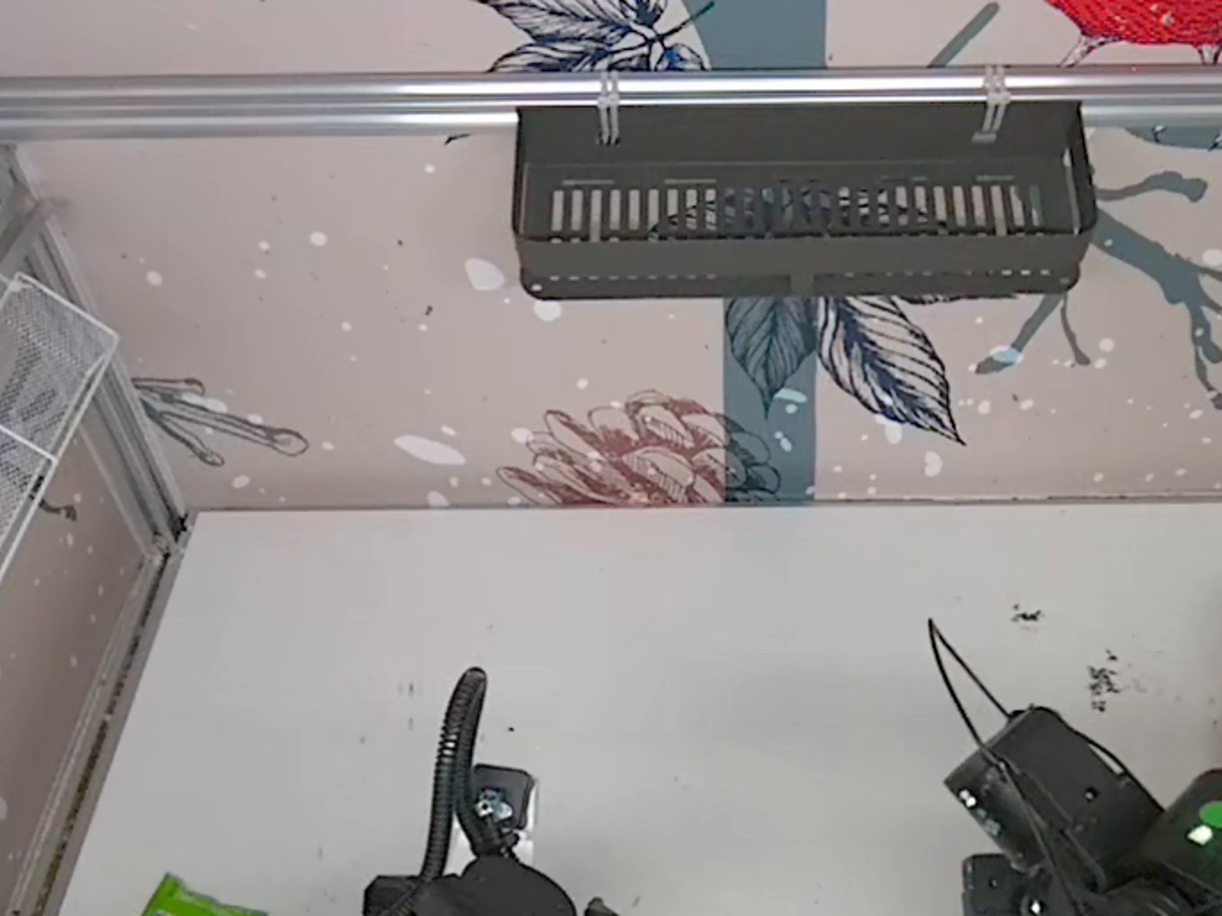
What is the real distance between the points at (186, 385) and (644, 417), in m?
0.412
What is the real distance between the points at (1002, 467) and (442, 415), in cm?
53.0
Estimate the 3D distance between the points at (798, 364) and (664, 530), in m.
0.215
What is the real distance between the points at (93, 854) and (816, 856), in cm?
56.1
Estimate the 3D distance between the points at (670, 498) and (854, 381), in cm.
21.4
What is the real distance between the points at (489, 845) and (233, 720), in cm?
51.8
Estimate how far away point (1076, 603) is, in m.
1.152
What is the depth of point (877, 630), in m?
1.142
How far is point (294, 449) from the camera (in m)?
1.226
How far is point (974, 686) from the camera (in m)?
0.740
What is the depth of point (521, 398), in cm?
118.5
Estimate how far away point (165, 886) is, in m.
0.973
